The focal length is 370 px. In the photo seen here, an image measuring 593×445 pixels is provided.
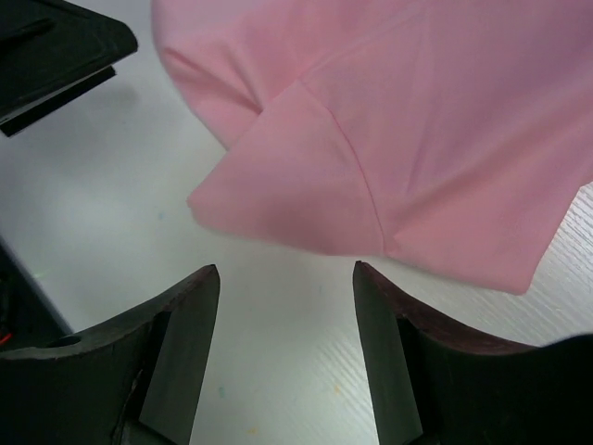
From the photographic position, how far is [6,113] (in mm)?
145

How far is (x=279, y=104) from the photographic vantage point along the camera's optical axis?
22.0 centimetres

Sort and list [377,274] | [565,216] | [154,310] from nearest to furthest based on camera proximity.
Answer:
[154,310] → [377,274] → [565,216]

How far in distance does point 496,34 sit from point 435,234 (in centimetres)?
11.7

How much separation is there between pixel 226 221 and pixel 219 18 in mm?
124

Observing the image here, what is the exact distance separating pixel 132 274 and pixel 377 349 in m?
0.233

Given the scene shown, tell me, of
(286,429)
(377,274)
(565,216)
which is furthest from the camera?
(286,429)

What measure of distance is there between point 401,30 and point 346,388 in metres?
0.221

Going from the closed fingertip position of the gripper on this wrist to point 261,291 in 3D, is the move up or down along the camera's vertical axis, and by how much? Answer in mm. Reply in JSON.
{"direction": "down", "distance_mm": 26}

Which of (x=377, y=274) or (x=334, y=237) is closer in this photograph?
(x=377, y=274)

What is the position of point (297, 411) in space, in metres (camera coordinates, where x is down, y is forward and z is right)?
(0.124, 0.242, 0.000)

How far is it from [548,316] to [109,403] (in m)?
0.215

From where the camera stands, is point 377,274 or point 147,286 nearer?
point 377,274

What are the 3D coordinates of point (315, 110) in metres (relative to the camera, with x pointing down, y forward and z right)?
(-0.067, 0.215, 0.010)

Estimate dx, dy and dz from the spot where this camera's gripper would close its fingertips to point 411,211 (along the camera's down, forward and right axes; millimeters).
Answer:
(-26, 49, 67)

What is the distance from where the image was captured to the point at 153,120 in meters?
0.278

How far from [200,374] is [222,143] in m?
0.173

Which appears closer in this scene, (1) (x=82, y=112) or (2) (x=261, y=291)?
(2) (x=261, y=291)

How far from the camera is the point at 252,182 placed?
0.737 feet

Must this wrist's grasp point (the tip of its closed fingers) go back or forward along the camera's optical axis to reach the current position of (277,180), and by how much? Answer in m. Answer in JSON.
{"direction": "forward", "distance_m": 0.071}

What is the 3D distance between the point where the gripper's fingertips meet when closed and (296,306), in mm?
99

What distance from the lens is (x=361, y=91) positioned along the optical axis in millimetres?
212

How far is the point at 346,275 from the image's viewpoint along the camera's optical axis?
23.1 cm

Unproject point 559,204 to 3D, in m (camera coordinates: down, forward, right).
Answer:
(-0.011, 0.190, 0.137)

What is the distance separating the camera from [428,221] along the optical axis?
0.199 m

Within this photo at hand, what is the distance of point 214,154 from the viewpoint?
0.262m

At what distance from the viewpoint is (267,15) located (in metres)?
0.212
